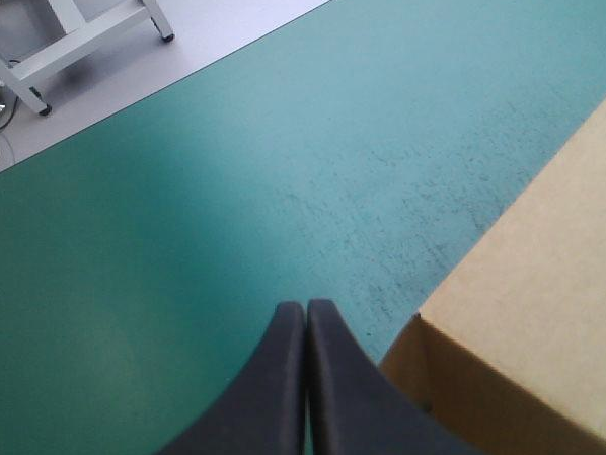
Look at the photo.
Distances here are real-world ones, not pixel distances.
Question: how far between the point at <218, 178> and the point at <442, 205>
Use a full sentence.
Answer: The distance from the point at <218, 178> to the point at <442, 205> is 24.5 centimeters.

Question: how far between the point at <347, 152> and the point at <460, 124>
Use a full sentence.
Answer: The distance from the point at <347, 152> to the point at <460, 124> is 12.3 centimeters.

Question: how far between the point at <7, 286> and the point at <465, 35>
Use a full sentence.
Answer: The distance from the point at <7, 286> to the point at <465, 35> is 59.0 centimeters.

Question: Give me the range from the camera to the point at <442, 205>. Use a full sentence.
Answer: The z-distance from the camera to the point at <442, 205> is 49.0 centimeters.

